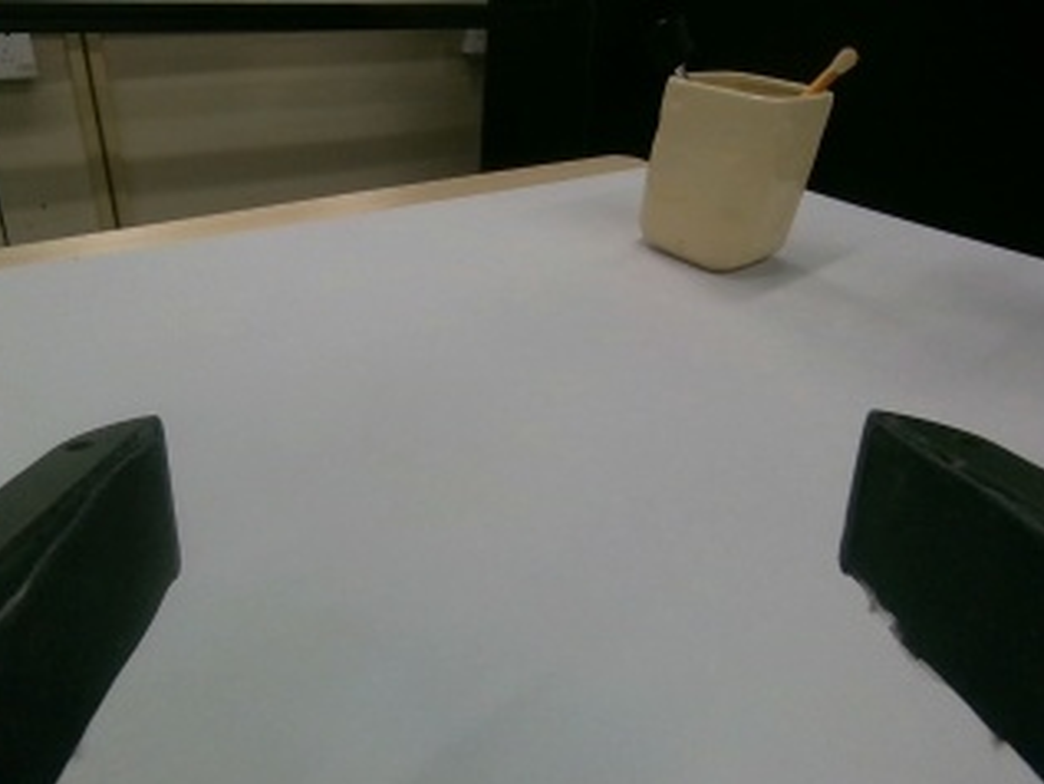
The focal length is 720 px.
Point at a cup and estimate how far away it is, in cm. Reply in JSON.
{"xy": [742, 126], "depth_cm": 42.1}
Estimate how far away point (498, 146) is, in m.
1.539
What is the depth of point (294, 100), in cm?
159.7
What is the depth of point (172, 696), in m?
0.192
